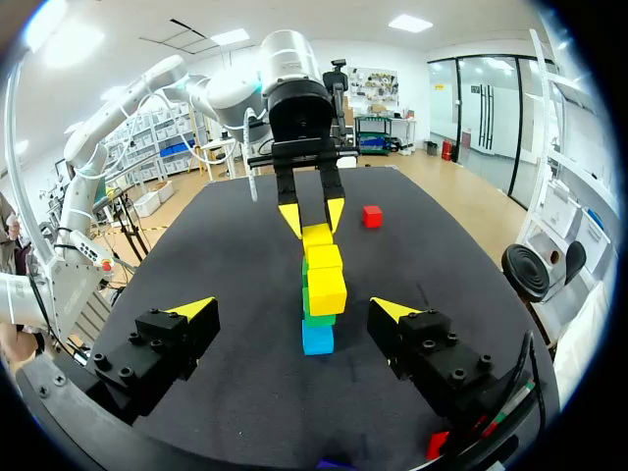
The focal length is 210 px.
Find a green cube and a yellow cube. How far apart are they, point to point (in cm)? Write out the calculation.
Green cube: at (312, 321), depth ≈ 18.6 cm
Yellow cube: at (326, 282), depth ≈ 16.6 cm
Offset across the image ≈ 4.7 cm
Depth offset = 18.6 - 16.6 = 2.0 cm
Straight-line distance = sqrt(offset across the image^2 + depth offset^2) = sqrt(4.7^2 + 2.0^2) = 5.1 cm
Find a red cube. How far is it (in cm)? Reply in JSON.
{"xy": [371, 213], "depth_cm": 36.7}
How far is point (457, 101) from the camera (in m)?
2.682
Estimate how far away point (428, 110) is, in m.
3.568
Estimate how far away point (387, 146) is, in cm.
369.3
